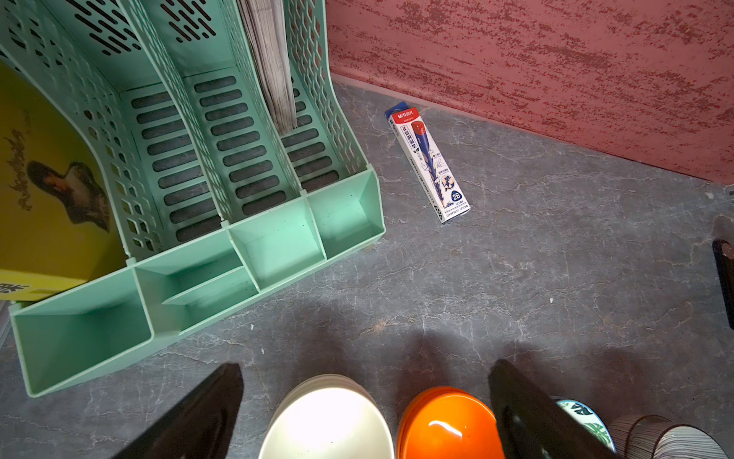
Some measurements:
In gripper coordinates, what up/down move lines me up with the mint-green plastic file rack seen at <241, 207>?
It's 4.2cm down in the gripper's frame.
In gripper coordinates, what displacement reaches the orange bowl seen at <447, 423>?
Go 9.1cm to the right, 21.9cm down and 9.9cm forward.
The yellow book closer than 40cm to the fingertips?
Yes.
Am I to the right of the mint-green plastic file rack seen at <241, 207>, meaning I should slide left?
Yes.
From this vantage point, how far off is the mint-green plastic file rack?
About 33.4cm from the camera.
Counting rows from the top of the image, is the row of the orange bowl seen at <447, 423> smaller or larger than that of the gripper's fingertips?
The row number is larger for the orange bowl seen at <447, 423>.
